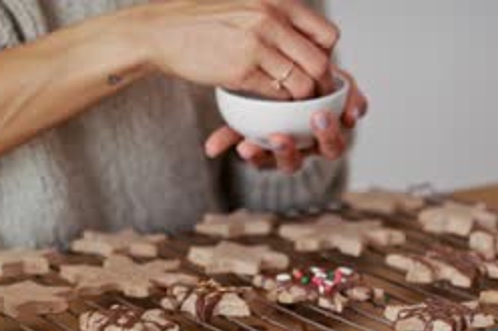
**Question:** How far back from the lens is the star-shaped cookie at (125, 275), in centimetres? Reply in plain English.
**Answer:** Seen from the camera, the star-shaped cookie at (125, 275) lies at a depth of 132.1 centimetres.

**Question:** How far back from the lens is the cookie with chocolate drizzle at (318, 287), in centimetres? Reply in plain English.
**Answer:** Seen from the camera, the cookie with chocolate drizzle at (318, 287) lies at a depth of 128.3 centimetres.

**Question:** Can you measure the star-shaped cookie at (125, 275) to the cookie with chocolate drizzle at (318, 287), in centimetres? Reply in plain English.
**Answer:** The vector from the star-shaped cookie at (125, 275) to the cookie with chocolate drizzle at (318, 287) has a length of 13.0 centimetres.

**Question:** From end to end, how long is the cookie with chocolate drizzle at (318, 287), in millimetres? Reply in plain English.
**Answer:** The actual length of the cookie with chocolate drizzle at (318, 287) is close to 81 millimetres.

